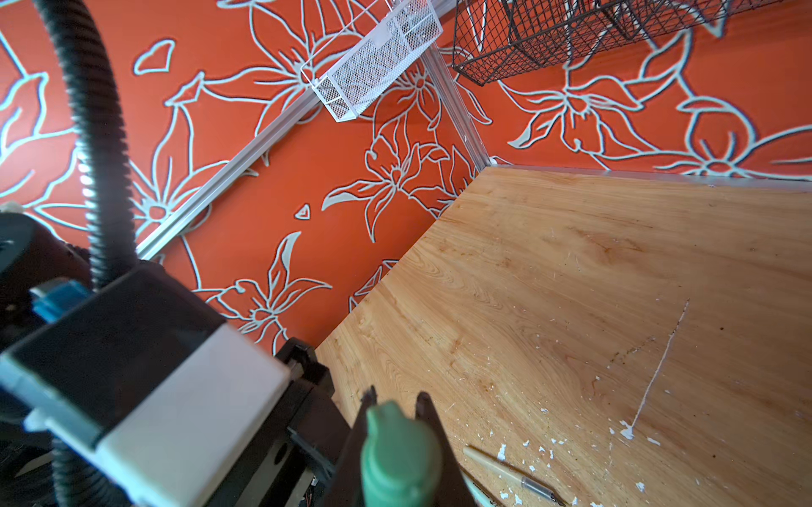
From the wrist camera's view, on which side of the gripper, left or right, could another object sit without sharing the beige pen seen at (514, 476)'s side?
left
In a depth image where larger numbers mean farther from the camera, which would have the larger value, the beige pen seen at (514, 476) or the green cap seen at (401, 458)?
the beige pen
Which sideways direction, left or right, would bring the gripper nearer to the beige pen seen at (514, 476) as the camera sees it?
right
